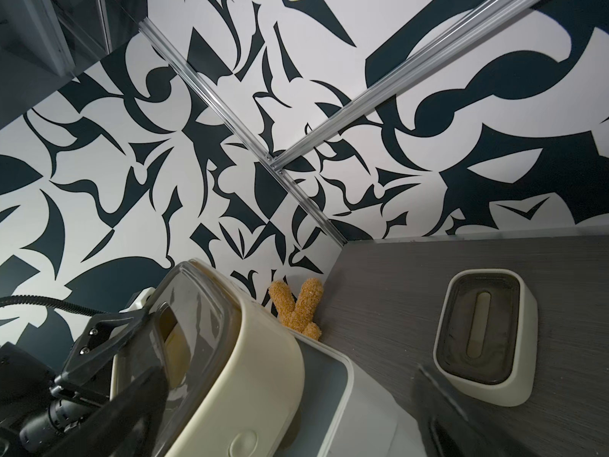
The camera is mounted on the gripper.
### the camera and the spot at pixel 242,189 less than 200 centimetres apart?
yes

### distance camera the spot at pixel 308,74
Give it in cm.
57.5

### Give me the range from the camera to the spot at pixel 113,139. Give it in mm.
666

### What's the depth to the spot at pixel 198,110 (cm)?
79.8

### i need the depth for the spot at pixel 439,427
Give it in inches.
3.2

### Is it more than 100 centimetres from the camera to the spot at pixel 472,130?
no

